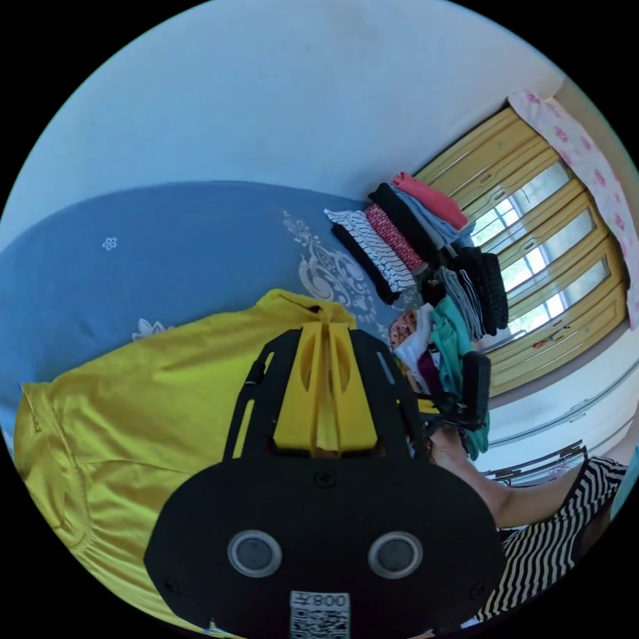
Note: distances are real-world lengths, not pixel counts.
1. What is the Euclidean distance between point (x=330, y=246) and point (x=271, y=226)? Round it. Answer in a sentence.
The distance separating point (x=330, y=246) and point (x=271, y=226) is roughly 0.21 m.
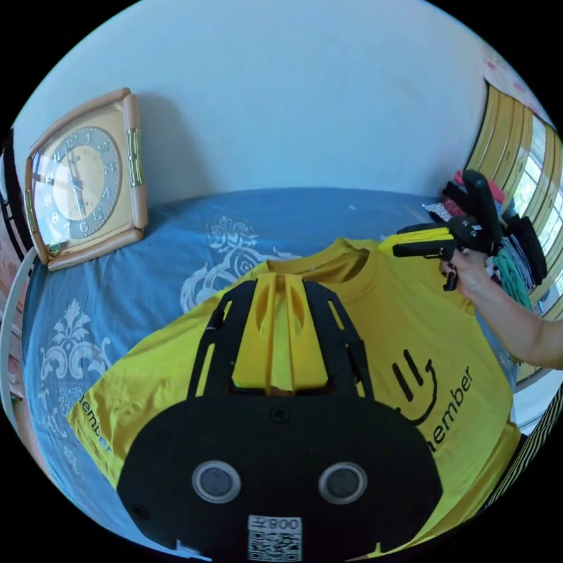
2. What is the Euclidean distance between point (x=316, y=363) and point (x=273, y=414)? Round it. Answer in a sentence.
The distance separating point (x=316, y=363) and point (x=273, y=414) is roughly 0.03 m.
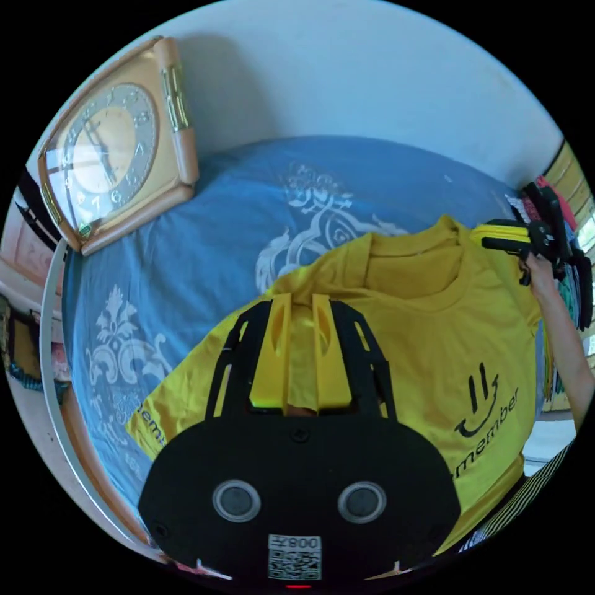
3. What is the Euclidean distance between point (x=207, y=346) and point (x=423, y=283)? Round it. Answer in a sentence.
The distance separating point (x=207, y=346) and point (x=423, y=283) is roughly 0.32 m.
